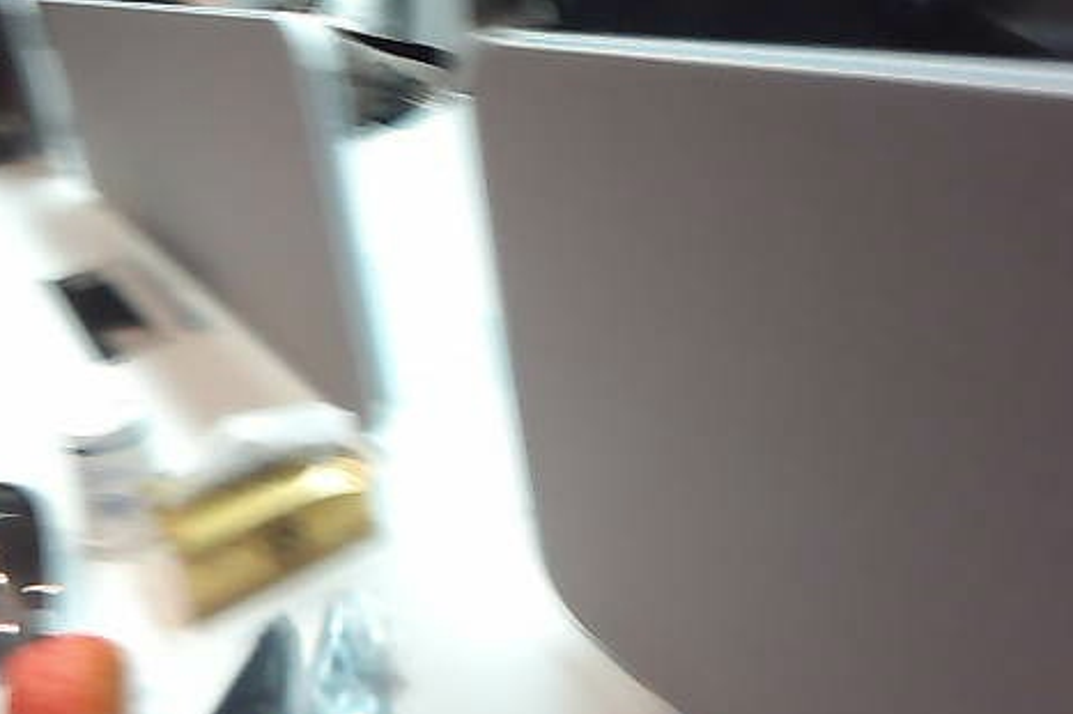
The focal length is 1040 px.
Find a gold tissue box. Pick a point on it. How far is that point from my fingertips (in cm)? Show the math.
Where the fingertips would meet: at (313, 637), depth: about 9.6 cm
Gold tissue box: at (267, 522), depth: about 65.6 cm
Ahead = object depth - fingertip depth = 65.6 - 9.6 = 56.0 cm
Right of the fingertips: about -8.1 cm
Down from the fingertips: about 14.6 cm
Straight-line distance = sqrt(ahead^2 + right^2 + down^2) = sqrt(56.0^2 + (-8.1)^2 + 14.6^2) = 58.4 cm
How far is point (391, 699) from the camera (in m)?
0.57
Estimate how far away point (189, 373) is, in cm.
103.3
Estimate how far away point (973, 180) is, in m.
0.26
